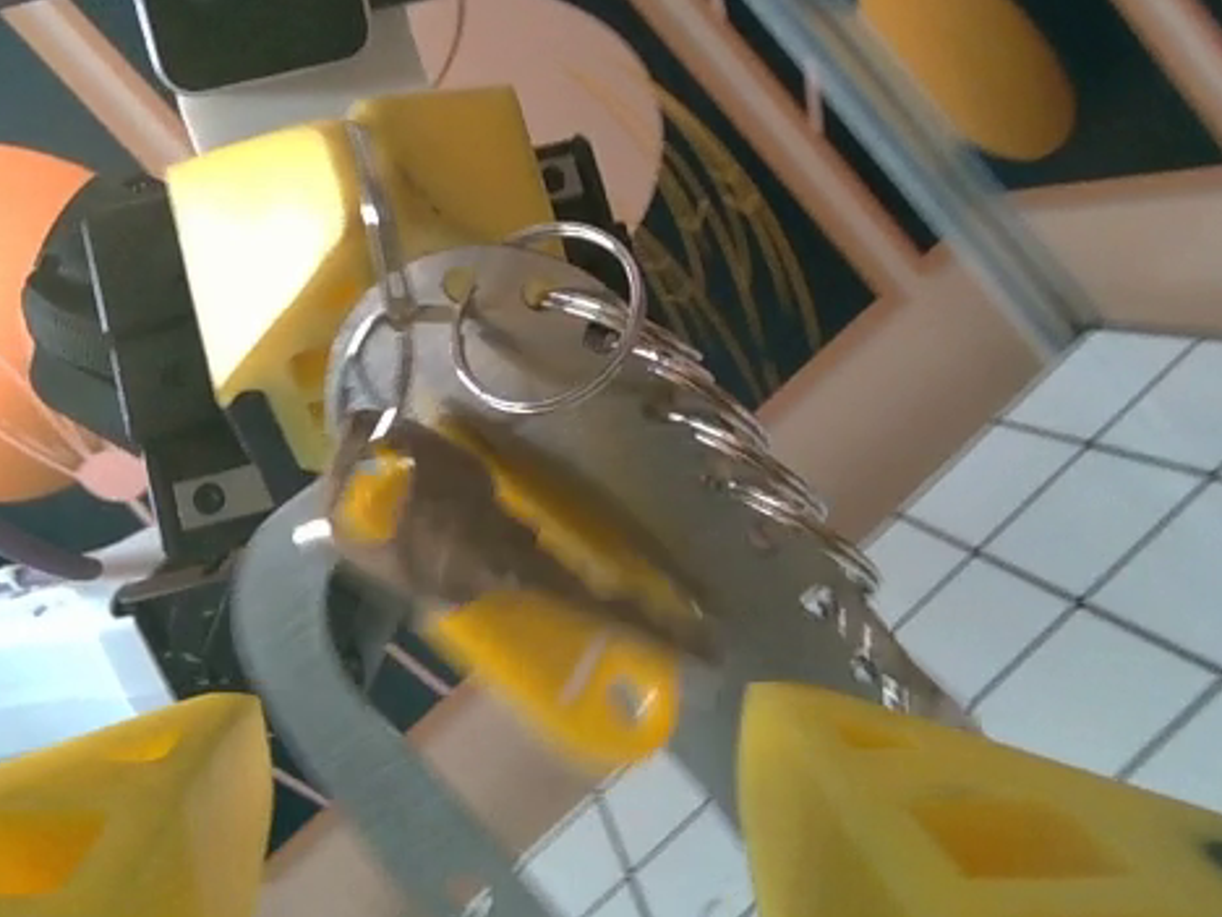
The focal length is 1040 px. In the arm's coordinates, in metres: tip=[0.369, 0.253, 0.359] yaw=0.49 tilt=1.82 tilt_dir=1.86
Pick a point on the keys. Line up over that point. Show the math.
Keys: at (494, 547)
Where the gripper would land: below the image
Offset right in the image ≈ 0.006 m
Offset up in the image ≈ 0.025 m
Image right, in the arm's axes = (cos(yaw), sin(yaw)) = (cos(0.49), sin(0.49)) = (0.882, 0.471)
Image up, in the arm's axes = (-sin(yaw), cos(yaw)) = (-0.471, 0.882)
Move = offset right × image right + offset up × image up = 0.006 × (0.882, 0.471) + 0.025 × (-0.471, 0.882) = (-0.006, 0.025) m
Goal = tip + move = (0.369, 0.253) + (-0.006, 0.025) = (0.363, 0.278) m
Distance to move = √((-0.006)² + 0.025²) = 0.026 m
Already lined up (within 0.02 m)? 0.026 ≥ 0.02, so no
